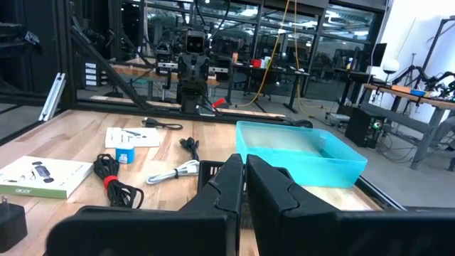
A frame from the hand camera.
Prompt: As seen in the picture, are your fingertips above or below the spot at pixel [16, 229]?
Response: In the picture, the fingertips are above the spot at pixel [16, 229].

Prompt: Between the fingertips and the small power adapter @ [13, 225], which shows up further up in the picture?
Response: The fingertips are further up in the picture.

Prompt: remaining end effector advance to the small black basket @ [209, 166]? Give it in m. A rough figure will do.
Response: Approx. 0.25 meters.

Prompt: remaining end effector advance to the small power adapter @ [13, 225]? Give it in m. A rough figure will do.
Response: Approx. 0.11 meters.

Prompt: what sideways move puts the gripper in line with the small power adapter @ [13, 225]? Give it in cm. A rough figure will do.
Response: Estimate: 25 centimeters left.

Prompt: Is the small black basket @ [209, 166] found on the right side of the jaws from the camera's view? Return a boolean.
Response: False

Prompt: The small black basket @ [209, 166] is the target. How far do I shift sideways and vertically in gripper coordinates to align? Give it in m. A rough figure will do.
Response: Go 0.04 meters left and 0.15 meters down.

